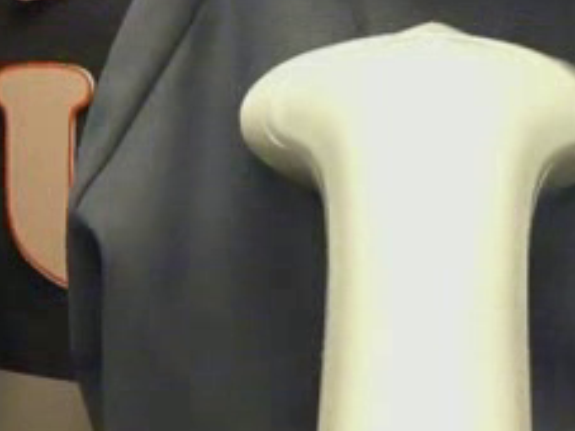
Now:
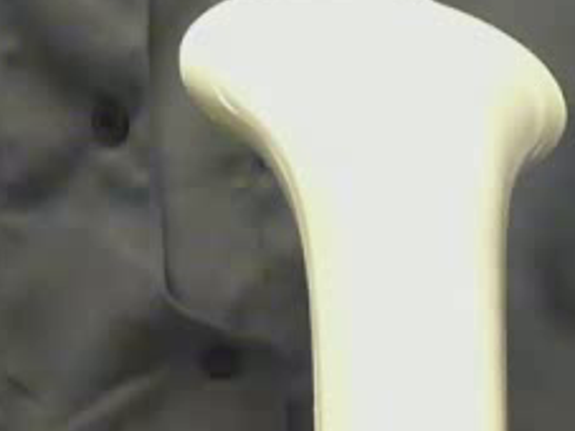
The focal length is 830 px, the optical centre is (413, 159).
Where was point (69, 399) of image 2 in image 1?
out of view
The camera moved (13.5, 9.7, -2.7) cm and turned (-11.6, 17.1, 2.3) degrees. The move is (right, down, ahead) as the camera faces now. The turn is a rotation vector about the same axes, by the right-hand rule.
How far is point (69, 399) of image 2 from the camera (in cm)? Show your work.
Same point in image 1: out of view, so can't triangulate
Depth ≈ 30.8 cm
